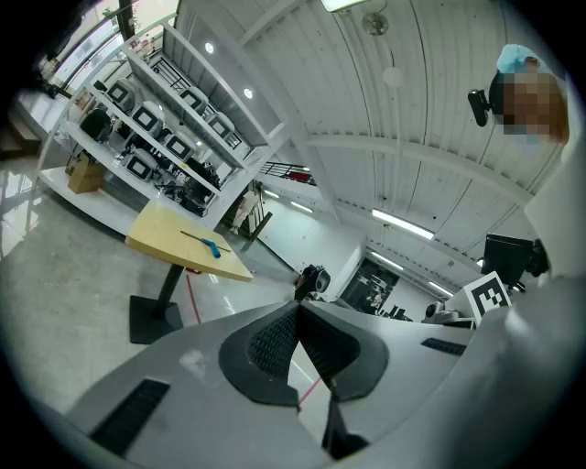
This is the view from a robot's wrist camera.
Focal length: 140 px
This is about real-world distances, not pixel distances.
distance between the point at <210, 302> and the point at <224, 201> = 114 centimeters
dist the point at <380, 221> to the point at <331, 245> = 179 centimeters
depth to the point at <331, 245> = 443 centimeters
